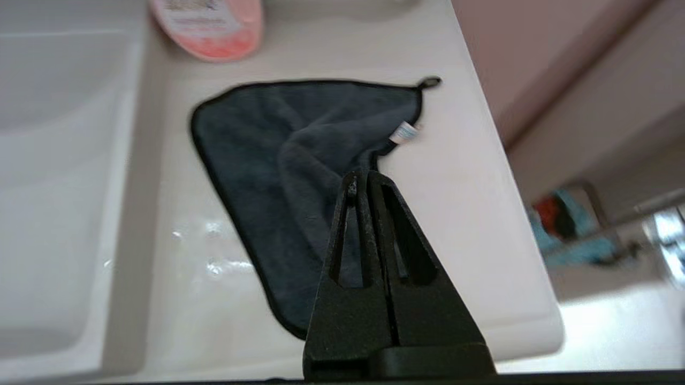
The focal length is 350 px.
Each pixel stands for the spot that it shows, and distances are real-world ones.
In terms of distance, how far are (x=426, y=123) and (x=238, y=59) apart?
0.718 ft

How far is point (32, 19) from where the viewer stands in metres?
0.35

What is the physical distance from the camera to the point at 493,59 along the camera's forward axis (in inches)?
22.52

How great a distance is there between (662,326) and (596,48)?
1.04 metres

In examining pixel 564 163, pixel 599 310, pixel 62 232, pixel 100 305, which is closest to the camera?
pixel 100 305

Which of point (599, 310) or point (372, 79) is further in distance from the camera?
point (599, 310)

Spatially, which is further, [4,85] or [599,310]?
[599,310]

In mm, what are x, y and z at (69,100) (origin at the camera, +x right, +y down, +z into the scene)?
(-305, -104, 377)

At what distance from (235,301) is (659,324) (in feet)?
4.50

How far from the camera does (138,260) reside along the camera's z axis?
303 mm

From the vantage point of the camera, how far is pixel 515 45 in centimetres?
54.1

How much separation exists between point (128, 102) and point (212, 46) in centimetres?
9.9

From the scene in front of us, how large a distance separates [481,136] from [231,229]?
0.923 feet

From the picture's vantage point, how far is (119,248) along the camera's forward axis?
0.28 meters

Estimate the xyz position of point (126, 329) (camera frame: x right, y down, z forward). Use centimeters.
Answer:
(-17.6, 10.9, 27.4)

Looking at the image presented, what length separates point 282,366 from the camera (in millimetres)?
292

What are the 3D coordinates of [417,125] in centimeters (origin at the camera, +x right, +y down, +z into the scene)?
(7.9, -7.5, 37.5)

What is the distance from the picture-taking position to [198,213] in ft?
1.12

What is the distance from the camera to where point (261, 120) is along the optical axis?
0.36m

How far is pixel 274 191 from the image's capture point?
341mm

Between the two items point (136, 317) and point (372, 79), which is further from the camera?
point (372, 79)

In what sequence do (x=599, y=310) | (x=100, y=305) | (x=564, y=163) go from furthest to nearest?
(x=599, y=310) > (x=564, y=163) > (x=100, y=305)

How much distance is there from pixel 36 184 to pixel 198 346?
27.2cm
